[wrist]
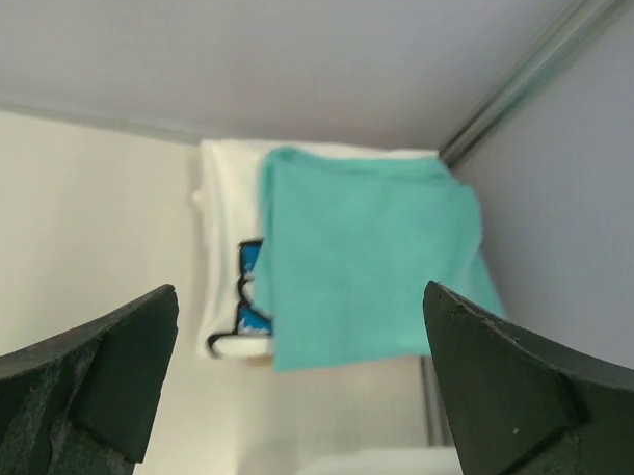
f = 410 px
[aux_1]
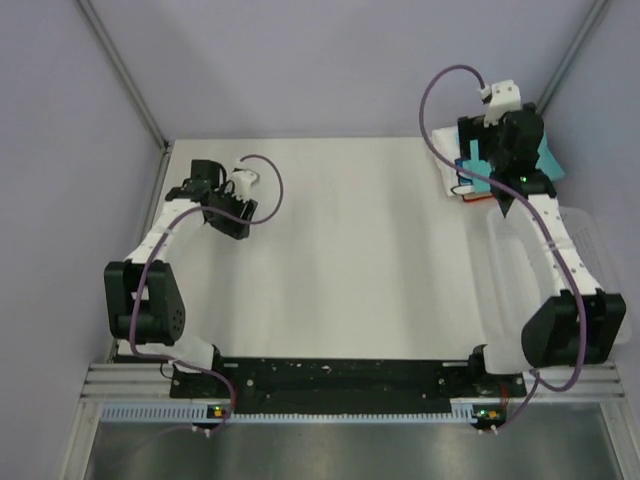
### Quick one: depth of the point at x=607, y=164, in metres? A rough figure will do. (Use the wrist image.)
~0.36 meters

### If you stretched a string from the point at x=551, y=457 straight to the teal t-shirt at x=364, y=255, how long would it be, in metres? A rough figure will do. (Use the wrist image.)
~0.32 meters

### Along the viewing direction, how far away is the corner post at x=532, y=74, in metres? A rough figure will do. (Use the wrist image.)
~0.43 meters

